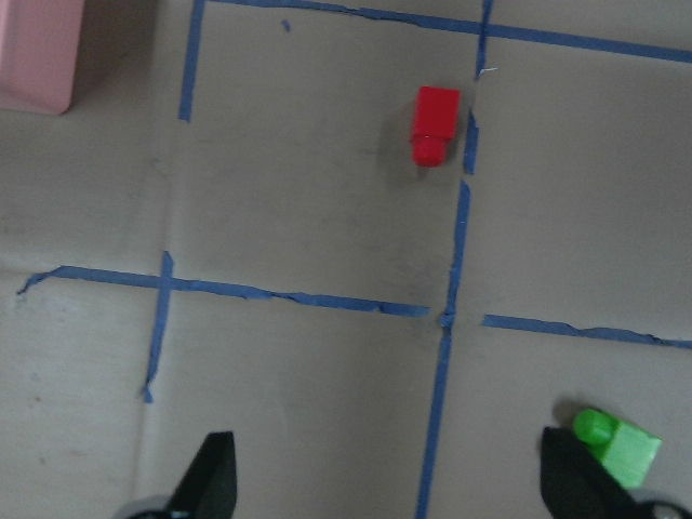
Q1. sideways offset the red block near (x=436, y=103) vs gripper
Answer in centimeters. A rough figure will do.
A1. About 5 cm to the right, I think.

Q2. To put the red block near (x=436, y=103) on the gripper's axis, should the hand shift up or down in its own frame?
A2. The gripper should go up.

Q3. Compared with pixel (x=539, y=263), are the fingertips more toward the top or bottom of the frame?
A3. The fingertips are nearer the bottom of the frame than pixel (x=539, y=263).

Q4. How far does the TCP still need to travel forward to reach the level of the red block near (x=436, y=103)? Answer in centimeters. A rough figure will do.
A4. 24 cm.

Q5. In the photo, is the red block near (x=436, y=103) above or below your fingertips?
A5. The red block near (x=436, y=103) appears above the fingertips in the photo.

